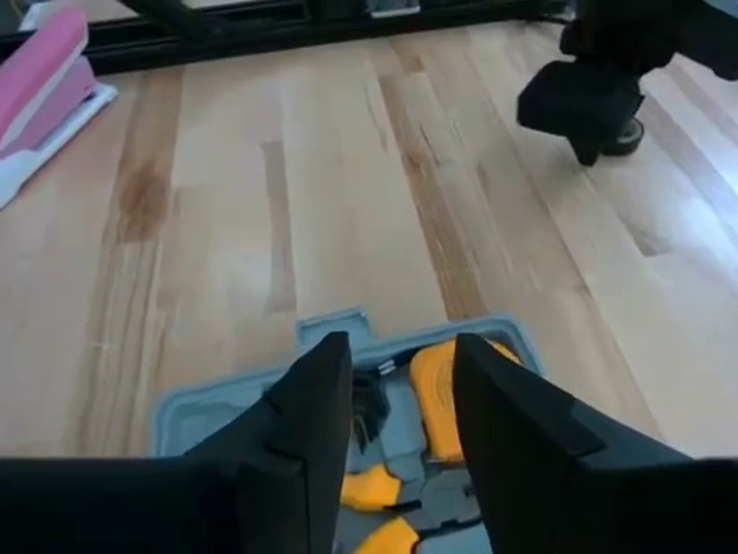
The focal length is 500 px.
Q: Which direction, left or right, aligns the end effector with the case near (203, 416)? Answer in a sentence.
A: In the photo, the case near (203, 416) is found to the left of the gripper.
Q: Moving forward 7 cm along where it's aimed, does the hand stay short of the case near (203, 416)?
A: yep
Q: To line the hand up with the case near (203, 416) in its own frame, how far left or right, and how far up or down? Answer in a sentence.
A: The in-plane displacement from the gripper axis to the case near (203, 416) amounts to 10.0 cm to the left and 10.8 cm down.
